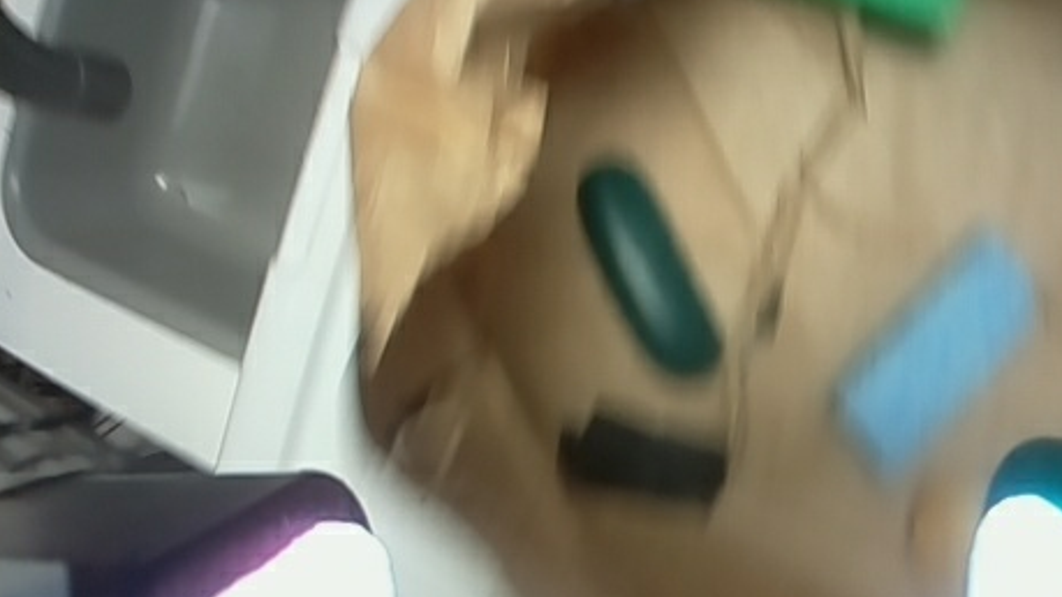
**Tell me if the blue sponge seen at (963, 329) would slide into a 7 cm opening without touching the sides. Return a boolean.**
true

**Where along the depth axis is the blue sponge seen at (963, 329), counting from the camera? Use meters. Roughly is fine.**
Close to 0.22 m.

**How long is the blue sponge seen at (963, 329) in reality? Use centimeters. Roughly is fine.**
My estimate is 7 cm.

